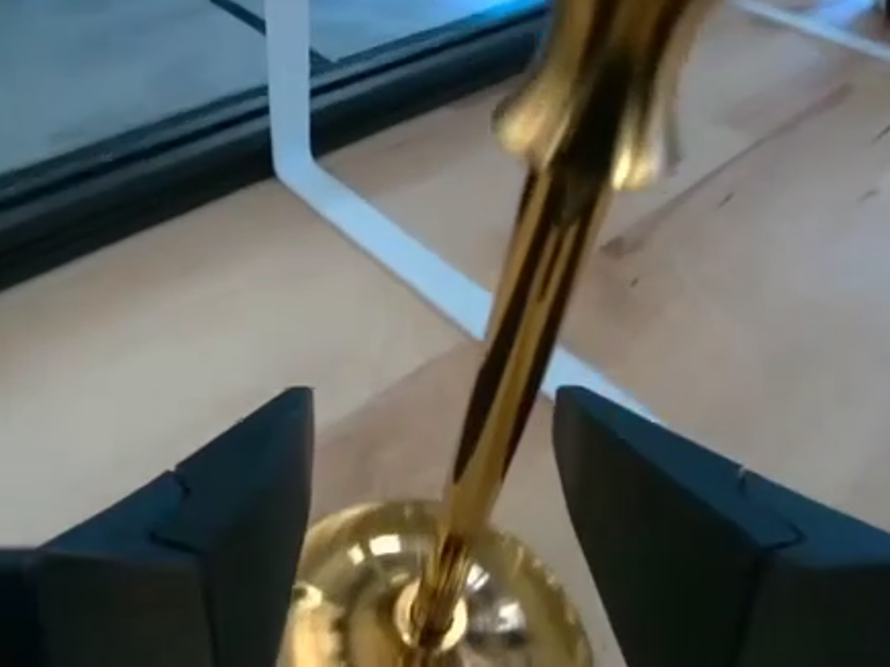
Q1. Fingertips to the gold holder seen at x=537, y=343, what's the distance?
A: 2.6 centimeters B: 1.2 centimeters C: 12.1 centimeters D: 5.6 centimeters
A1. D

